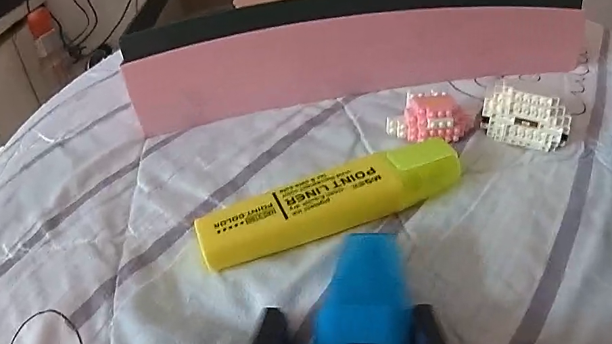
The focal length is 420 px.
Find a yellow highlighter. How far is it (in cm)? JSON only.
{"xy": [326, 208], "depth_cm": 14.0}
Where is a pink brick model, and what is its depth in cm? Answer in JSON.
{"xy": [431, 117], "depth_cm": 17.5}
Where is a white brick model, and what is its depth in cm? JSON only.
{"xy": [526, 113], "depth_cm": 17.1}
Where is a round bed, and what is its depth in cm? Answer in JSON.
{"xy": [590, 309], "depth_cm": 11.5}
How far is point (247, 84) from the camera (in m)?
0.204
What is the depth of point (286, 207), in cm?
14.2
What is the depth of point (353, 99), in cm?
21.7
